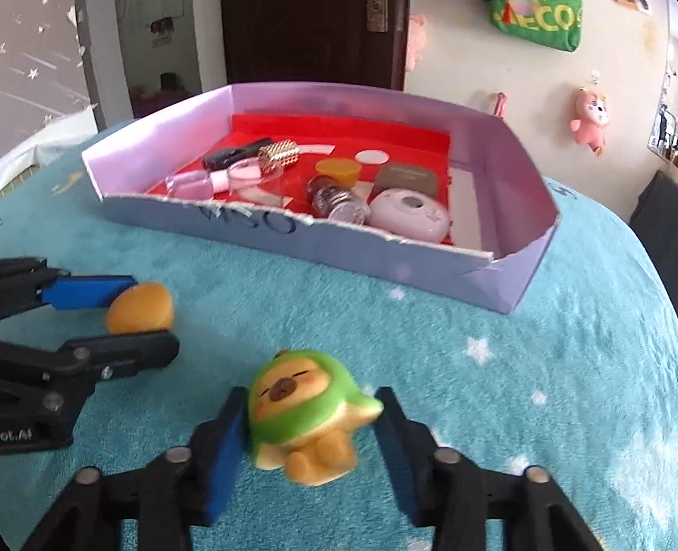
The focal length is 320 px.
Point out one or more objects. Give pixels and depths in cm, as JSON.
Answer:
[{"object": "red-lined box", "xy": [362, 249], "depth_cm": 16.1}]

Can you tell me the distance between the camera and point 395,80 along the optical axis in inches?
32.36

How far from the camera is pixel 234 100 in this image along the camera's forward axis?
0.34 metres

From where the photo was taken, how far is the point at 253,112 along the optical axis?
0.34m

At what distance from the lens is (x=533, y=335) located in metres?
0.15

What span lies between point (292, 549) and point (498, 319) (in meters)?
0.15

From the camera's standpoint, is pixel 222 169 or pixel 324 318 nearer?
pixel 324 318

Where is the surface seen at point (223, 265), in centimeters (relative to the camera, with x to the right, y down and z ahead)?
(-6.9, -0.7, 18.3)

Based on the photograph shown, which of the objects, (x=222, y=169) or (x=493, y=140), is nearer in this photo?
(x=222, y=169)

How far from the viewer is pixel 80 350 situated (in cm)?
8.5

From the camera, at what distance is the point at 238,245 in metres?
0.20

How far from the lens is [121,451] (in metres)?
0.10

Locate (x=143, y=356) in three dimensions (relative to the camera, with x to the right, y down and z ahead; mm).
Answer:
(-80, 32, 110)

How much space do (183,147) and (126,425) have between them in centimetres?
28.2

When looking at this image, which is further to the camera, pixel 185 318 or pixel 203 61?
pixel 203 61

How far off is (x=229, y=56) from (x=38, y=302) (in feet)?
4.66

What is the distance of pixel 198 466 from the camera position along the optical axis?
0.07 metres

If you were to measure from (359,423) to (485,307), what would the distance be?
0.364ft
